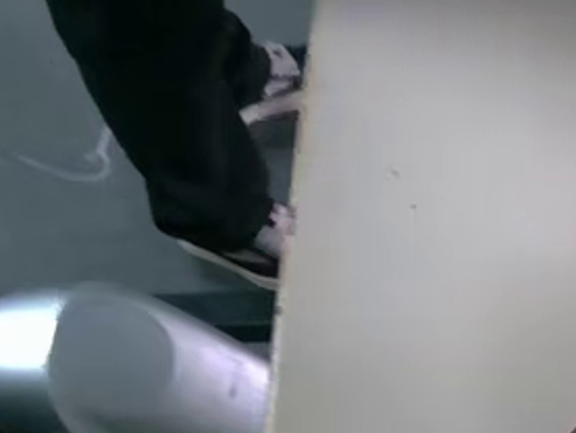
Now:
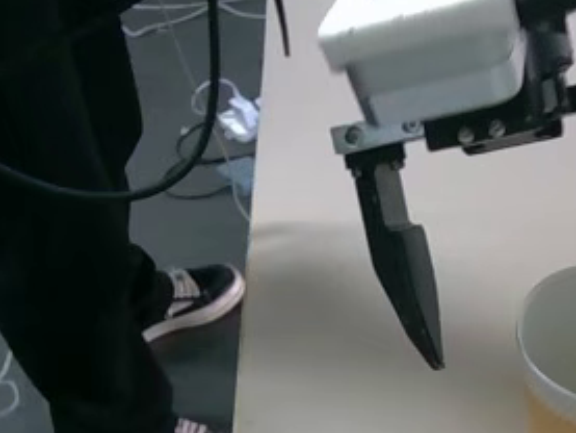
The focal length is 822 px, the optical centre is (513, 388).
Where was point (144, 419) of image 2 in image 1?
[239, 201]
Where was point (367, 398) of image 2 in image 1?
[485, 67]
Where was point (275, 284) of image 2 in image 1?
out of view
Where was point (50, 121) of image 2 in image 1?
out of view
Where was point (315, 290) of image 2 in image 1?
out of view
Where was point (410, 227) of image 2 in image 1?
out of view
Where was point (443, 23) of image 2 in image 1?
out of view
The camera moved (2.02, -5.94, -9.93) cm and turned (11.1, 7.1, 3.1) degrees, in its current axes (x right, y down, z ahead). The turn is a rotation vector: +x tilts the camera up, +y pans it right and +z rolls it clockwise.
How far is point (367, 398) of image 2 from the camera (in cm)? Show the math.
Match in image 1: (485, 67)
Lens distortion: small
With the camera's turn undone = (485, 67) rotated by (-11.1, -7.1, -3.1) degrees = (374, 241)
Shift in y = 241 - 398 = -157 px
Pixels from centre = 241 - 388 = -147 px
Depth = (focal length * move down - pixels from centre * move ahead) / shift = (822 * (-5.94) - (-147) * (-9.93)) / (-157) = (-4882.68 - 1459.71) / (-157) = -6342.39 / (-157) = 40.4 cm
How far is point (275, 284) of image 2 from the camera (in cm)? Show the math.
Match in image 1: out of view, so can't triangulate
Depth ≈ 44.5 cm
